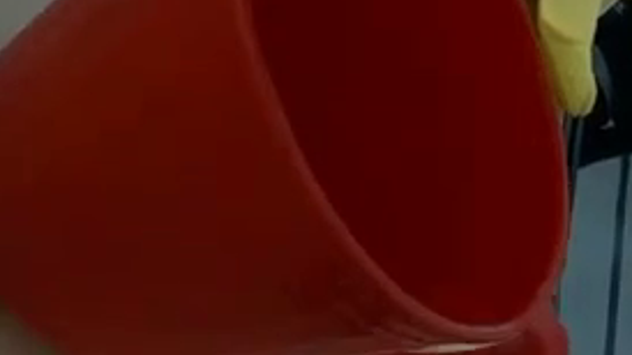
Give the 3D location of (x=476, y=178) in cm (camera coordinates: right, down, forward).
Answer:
(3.2, 0.1, 15.3)

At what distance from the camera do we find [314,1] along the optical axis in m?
0.155

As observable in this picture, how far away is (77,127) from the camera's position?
110 mm

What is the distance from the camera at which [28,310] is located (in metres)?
0.136

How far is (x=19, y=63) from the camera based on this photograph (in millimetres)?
129

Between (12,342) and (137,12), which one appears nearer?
(137,12)

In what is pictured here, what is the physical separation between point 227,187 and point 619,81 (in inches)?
23.41

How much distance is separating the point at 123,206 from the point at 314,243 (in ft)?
0.104

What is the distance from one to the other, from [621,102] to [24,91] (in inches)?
23.49

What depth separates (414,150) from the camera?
162 mm

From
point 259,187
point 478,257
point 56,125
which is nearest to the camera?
point 259,187

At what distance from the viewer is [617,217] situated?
2521 millimetres

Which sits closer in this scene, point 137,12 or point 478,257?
point 137,12

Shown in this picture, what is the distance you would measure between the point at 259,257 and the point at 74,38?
1.82 inches

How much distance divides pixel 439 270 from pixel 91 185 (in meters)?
0.069

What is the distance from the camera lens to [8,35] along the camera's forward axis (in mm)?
172

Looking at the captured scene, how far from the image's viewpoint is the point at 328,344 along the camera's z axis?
0.355 feet

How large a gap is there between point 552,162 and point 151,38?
0.082m

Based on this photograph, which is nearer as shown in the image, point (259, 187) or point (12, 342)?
point (259, 187)

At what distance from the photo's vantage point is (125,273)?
112 mm

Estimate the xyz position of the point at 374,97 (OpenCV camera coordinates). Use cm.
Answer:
(1.2, -1.7, 16.5)

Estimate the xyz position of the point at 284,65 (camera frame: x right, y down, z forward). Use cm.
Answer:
(-0.7, -2.4, 16.5)

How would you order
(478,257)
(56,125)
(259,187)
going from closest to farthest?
(259,187), (56,125), (478,257)
